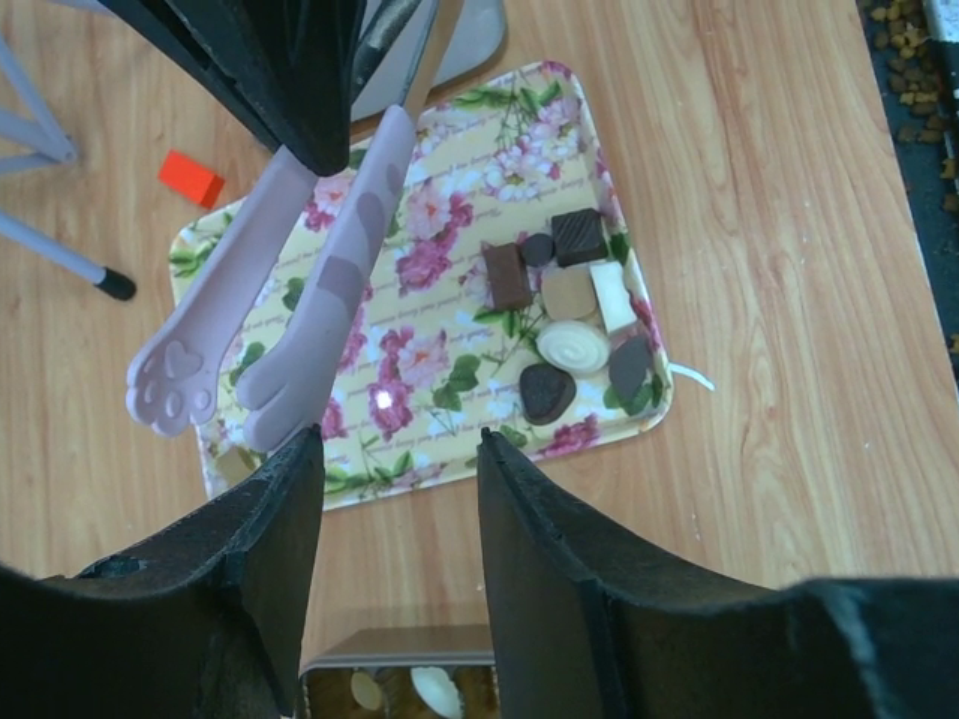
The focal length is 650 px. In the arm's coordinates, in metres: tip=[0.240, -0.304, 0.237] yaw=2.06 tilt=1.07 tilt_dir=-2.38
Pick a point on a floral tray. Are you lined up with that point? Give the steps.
Floral tray: pixel (507, 171)
Going straight down, the gripper lands at: (578, 444)
Offset right in the image ~ -0.038 m
Offset up in the image ~ 0.158 m
Image right, in the arm's axes = (cos(yaw), sin(yaw)) = (cos(2.06), sin(2.06)) = (-0.470, 0.883)
Image up, in the arm's axes = (-sin(yaw), cos(yaw)) = (-0.883, -0.470)
Move = offset right * image right + offset up * image up = -0.038 * (-0.470, 0.883) + 0.158 * (-0.883, -0.470) = (-0.122, -0.108) m
Goal = tip + move = (0.240, -0.304) + (-0.122, -0.108) = (0.118, -0.412) m
Distance to move = sqrt((-0.122)**2 + (-0.108)**2) = 0.163 m
Lined up (within 0.02 m)? 0.163 >= 0.02, so no
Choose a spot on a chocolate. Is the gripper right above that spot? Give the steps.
Chocolate: pixel (577, 225)
Going straight down, the gripper lands at: (578, 444)
Offset right in the image ~ 0.003 m
Offset up in the image ~ 0.115 m
Image right, in the arm's axes = (cos(yaw), sin(yaw)) = (cos(2.06), sin(2.06)) = (-0.470, 0.883)
Image up, in the arm's axes = (-sin(yaw), cos(yaw)) = (-0.883, -0.470)
Move = offset right * image right + offset up * image up = 0.003 * (-0.470, 0.883) + 0.115 * (-0.883, -0.470) = (-0.103, -0.051) m
Goal = tip + move = (0.240, -0.304) + (-0.103, -0.051) = (0.137, -0.355) m
Distance to move = sqrt((-0.103)**2 + (-0.051)**2) = 0.115 m
Lined up (within 0.02 m)? 0.115 >= 0.02, so no
